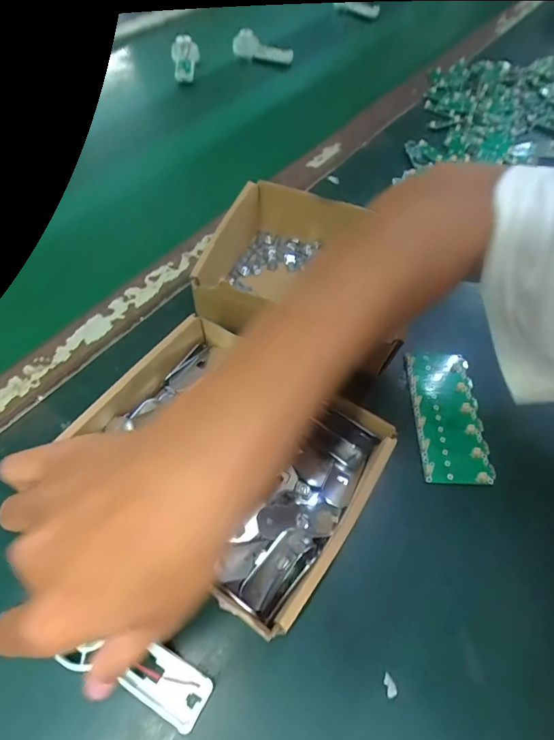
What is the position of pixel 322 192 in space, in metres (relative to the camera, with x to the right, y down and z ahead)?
(0.054, -0.207, 0.519)

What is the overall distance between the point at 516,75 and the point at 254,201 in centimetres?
45.4

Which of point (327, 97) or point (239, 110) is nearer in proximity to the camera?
point (239, 110)

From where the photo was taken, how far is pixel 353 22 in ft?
2.544

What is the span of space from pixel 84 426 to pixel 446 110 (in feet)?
1.985

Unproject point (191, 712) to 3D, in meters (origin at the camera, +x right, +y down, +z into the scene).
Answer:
(-0.044, 0.178, 0.231)

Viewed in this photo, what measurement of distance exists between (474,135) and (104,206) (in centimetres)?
70.5

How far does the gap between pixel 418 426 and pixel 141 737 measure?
25.6 centimetres

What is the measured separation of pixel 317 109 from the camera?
3.447 ft

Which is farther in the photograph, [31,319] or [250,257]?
[31,319]

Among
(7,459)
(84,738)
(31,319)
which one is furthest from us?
(31,319)

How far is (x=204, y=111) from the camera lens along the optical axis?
2.504 ft

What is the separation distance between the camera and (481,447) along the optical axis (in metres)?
0.330

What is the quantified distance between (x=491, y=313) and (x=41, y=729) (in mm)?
339

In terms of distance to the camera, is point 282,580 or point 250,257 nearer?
point 282,580

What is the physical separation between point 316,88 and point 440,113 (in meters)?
0.504

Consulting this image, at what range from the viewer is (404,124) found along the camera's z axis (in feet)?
1.857

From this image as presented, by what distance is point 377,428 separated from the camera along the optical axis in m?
0.289

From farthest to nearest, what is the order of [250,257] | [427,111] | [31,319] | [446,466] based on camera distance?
[31,319] → [427,111] → [250,257] → [446,466]

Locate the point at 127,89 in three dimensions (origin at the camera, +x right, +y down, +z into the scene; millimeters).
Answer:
(-260, -487, 771)

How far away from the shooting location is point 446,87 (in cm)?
61.6

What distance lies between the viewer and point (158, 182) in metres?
0.910

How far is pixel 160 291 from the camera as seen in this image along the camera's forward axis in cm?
39.8
